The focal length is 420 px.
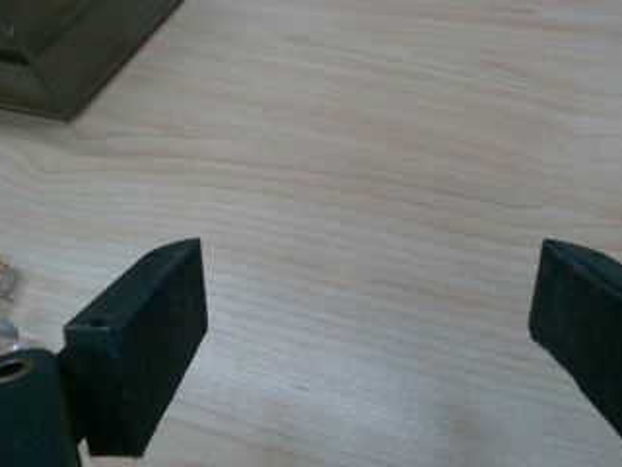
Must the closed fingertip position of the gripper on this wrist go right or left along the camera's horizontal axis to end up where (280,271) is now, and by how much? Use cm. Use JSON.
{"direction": "left", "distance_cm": 2.6}

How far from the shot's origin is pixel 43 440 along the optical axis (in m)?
0.049

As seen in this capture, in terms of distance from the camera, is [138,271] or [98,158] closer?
[138,271]

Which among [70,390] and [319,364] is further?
[319,364]

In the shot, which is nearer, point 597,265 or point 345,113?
point 597,265

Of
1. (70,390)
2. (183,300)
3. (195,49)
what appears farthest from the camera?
(195,49)

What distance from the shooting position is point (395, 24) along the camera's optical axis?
0.830 feet

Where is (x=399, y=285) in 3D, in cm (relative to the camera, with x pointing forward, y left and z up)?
(15.6, -3.3, -1.9)

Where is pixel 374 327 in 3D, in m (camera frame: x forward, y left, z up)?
(0.148, -0.022, -0.033)

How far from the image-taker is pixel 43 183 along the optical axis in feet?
0.668

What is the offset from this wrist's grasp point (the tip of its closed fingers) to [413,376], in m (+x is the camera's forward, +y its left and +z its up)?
(0.025, -0.019, -0.041)

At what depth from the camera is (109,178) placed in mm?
202

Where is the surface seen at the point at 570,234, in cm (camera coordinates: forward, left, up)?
(16.2, -10.3, 0.0)

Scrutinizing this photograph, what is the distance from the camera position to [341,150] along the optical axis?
0.650 ft

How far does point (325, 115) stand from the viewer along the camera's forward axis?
0.213 meters

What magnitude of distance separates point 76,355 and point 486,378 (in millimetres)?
120

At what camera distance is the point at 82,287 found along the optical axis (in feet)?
0.556

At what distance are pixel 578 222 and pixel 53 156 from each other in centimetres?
24.2

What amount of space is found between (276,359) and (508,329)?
0.080 meters

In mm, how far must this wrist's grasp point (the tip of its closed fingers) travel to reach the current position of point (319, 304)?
49

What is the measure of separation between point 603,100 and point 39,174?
0.911ft

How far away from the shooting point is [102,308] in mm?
68

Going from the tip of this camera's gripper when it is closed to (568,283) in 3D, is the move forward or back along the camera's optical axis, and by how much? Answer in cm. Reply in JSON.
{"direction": "back", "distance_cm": 3.0}

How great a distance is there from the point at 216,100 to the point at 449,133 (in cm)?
12.2

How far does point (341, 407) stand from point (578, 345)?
0.077 meters

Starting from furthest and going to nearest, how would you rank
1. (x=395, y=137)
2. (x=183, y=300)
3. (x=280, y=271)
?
1. (x=395, y=137)
2. (x=280, y=271)
3. (x=183, y=300)

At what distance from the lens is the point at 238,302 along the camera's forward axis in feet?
0.523
